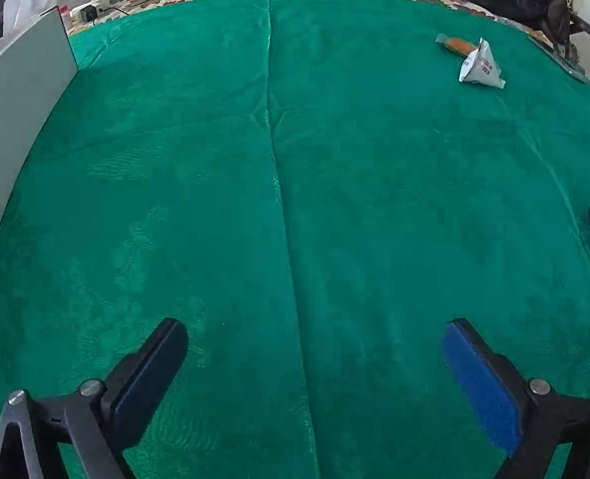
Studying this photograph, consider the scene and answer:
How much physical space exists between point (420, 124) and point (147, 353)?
9.46 inches

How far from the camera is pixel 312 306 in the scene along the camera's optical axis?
149 millimetres

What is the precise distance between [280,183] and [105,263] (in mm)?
118

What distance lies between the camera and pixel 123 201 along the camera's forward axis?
18.0cm

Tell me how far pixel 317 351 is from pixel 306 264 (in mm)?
45

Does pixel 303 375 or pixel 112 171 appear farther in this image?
pixel 112 171

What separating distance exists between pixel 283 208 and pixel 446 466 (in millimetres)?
166

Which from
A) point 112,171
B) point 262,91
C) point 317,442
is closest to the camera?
point 317,442

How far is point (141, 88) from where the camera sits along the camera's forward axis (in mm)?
247

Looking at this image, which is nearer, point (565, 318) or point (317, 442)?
point (317, 442)

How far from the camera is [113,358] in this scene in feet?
0.43

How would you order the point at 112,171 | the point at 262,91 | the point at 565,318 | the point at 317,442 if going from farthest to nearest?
the point at 262,91, the point at 112,171, the point at 565,318, the point at 317,442

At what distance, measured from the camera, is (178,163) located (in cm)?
19.5

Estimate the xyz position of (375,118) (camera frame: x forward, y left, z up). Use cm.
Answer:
(22.3, -6.2, 9.4)

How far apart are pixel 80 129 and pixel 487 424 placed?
13.12 inches

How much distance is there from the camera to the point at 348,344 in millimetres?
140

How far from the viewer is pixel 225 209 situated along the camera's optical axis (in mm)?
177

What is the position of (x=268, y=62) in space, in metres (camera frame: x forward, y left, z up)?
(0.264, 0.028, 0.171)

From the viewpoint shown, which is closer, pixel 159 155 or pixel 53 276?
pixel 53 276

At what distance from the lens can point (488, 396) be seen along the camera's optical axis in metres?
0.07

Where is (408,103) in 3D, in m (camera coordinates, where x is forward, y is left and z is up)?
(0.238, -0.098, 0.119)

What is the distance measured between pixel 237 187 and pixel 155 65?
21.0 centimetres

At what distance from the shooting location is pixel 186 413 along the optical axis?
0.12 metres
